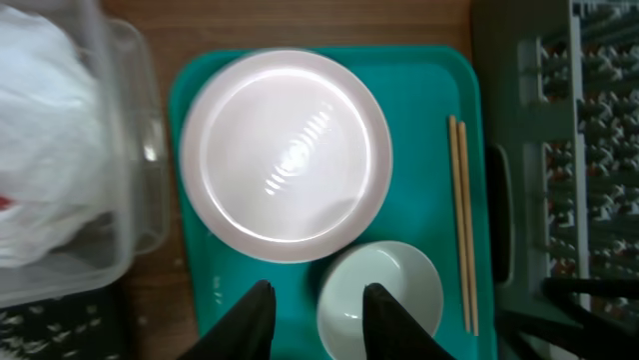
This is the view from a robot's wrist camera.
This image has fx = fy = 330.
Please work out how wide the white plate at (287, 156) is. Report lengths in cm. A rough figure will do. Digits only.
18
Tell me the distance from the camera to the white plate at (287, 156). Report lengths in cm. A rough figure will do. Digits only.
30
